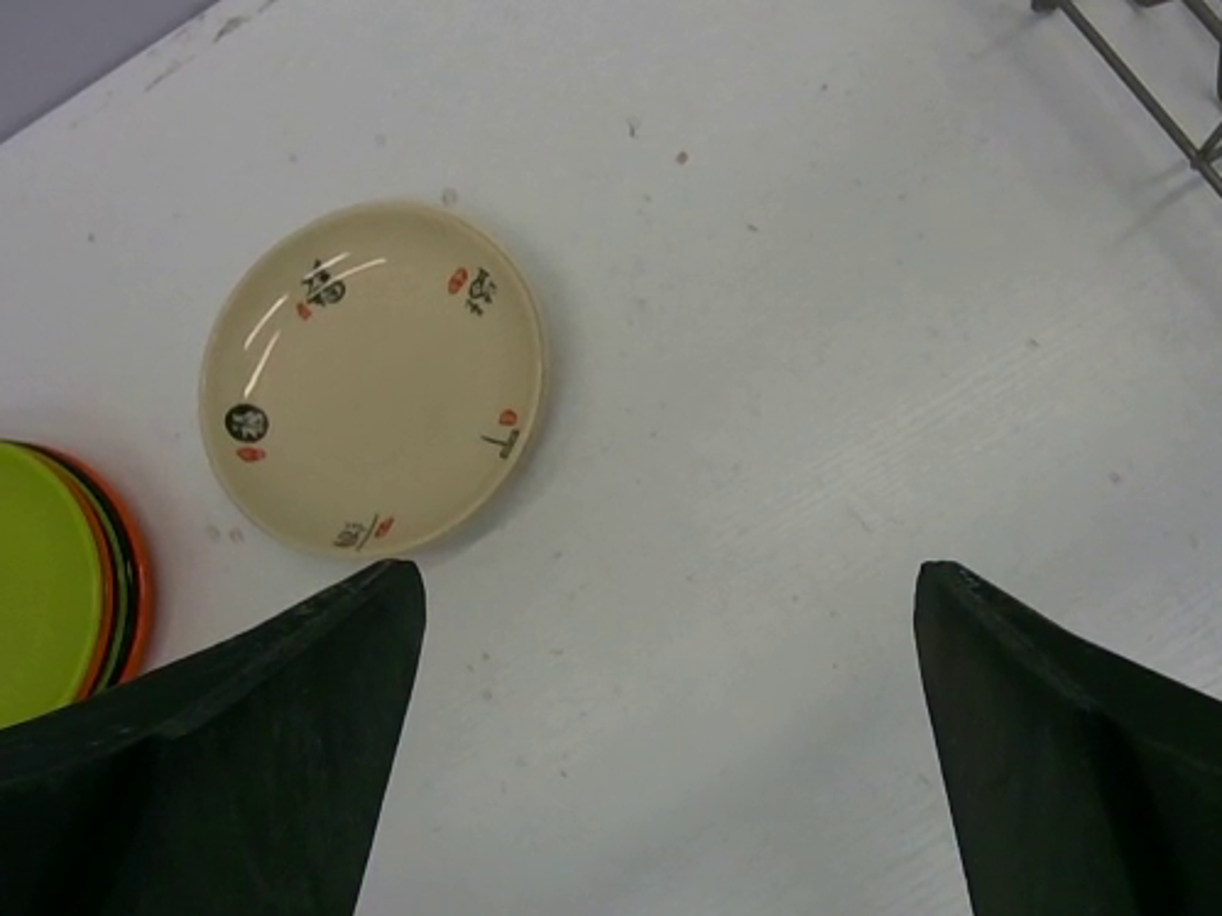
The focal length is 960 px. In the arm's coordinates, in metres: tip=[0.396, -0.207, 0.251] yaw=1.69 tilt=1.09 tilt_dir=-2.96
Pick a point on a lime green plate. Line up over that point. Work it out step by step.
Lime green plate: pixel (6, 571)
Where the gripper would land: (760, 639)
Gap right in the image ≈ -0.320 m
Gap up in the image ≈ 0.028 m
Image right, in the arm's axes = (cos(yaw), sin(yaw)) = (cos(1.69), sin(1.69)) = (-0.119, 0.993)
Image up, in the arm's axes = (-sin(yaw), cos(yaw)) = (-0.993, -0.119)
Move = gap right * image right + gap up * image up = -0.320 * (-0.119, 0.993) + 0.028 * (-0.993, -0.119) = (0.010, -0.321) m
Target = tip + move = (0.396, -0.207) + (0.010, -0.321) = (0.406, -0.528) m
Length of the move = sqrt(0.010^2 + (-0.321)^2) = 0.321 m
Lined up before moving (within 0.02 m)? 0.321 >= 0.02, so no
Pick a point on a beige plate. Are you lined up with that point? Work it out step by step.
Beige plate: pixel (378, 358)
Where the gripper would land: (760, 639)
Gap right in the image ≈ -0.168 m
Gap up in the image ≈ 0.123 m
Image right, in the arm's axes = (cos(yaw), sin(yaw)) = (cos(1.69), sin(1.69)) = (-0.119, 0.993)
Image up, in the arm's axes = (-sin(yaw), cos(yaw)) = (-0.993, -0.119)
Move = gap right * image right + gap up * image up = -0.168 * (-0.119, 0.993) + 0.123 * (-0.993, -0.119) = (-0.102, -0.181) m
Target = tip + move = (0.396, -0.207) + (-0.102, -0.181) = (0.294, -0.388) m
Length of the move = sqrt((-0.102)^2 + (-0.181)^2) = 0.208 m
Lined up (within 0.02 m)? 0.208 >= 0.02, so no
